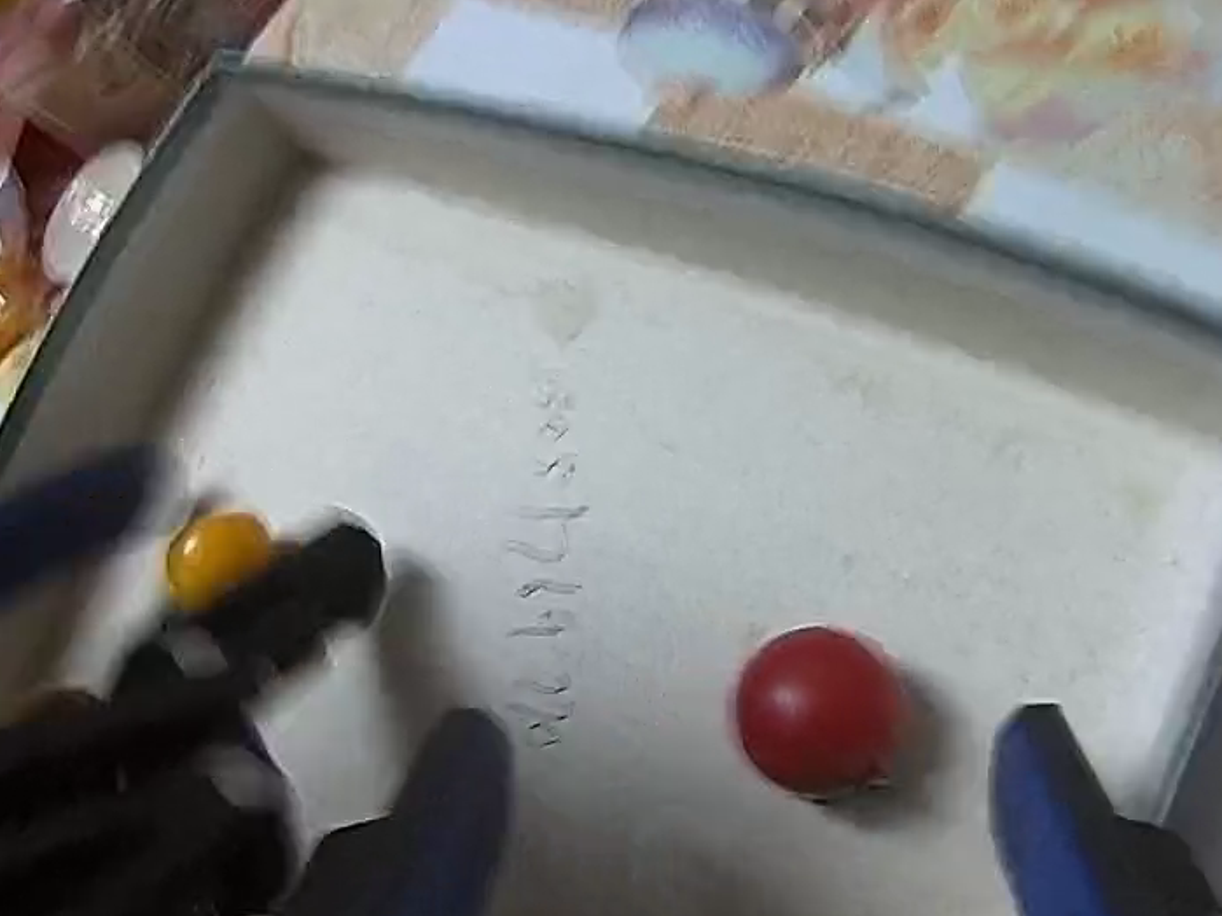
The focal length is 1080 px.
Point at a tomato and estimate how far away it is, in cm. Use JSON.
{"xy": [815, 700], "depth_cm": 13.6}
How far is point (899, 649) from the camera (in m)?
0.156
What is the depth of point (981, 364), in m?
0.167
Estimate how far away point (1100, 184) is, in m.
0.175
